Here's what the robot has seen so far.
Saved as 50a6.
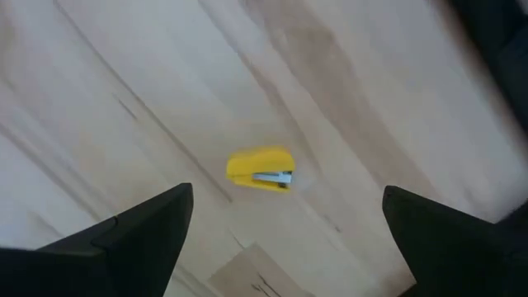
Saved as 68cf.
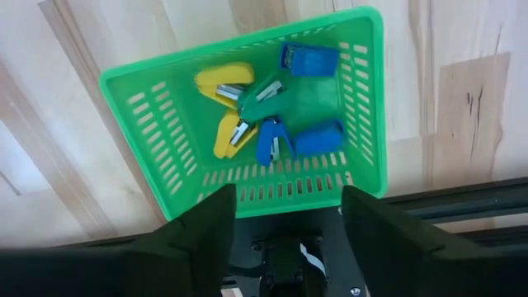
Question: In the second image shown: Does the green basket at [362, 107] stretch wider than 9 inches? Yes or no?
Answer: No

